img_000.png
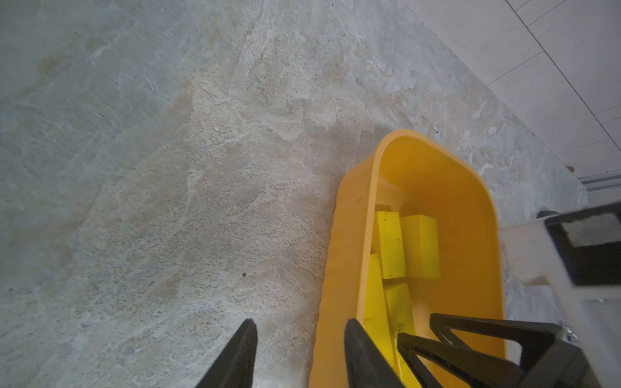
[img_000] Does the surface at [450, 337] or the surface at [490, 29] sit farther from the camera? surface at [490, 29]
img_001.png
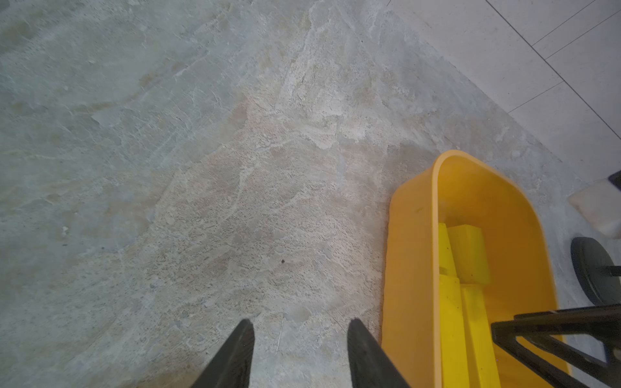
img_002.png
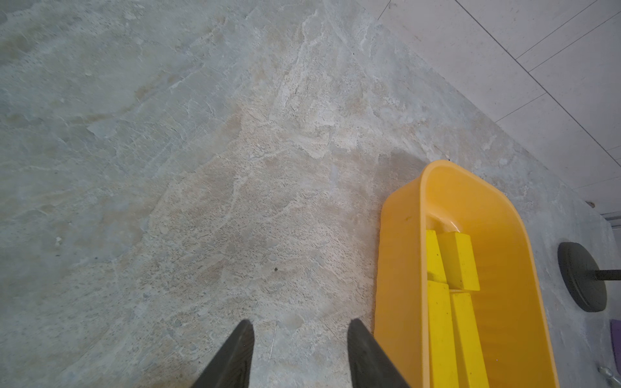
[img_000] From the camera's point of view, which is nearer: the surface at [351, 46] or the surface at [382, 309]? surface at [382, 309]
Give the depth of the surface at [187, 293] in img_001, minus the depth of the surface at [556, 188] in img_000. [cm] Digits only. -32.0
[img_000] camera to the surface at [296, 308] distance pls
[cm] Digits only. 17.5
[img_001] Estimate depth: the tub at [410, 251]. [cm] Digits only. 18.5
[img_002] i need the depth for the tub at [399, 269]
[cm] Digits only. 18.6
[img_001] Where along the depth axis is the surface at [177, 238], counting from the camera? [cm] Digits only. 15.4
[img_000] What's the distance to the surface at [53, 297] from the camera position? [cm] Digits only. 11.8
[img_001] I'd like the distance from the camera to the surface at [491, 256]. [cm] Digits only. 25.3
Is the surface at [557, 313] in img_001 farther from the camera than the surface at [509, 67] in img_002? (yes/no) No
